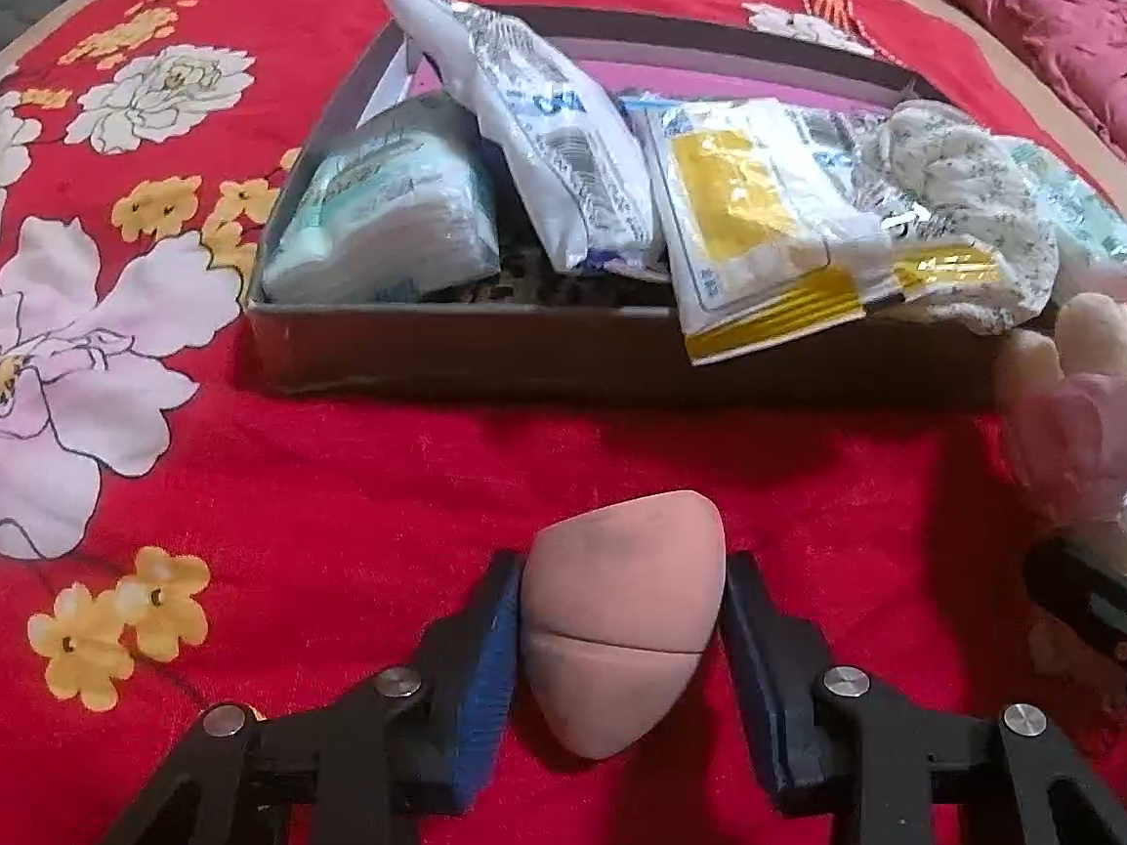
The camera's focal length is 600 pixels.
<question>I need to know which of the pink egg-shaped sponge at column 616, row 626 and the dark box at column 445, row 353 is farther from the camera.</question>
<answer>dark box</answer>
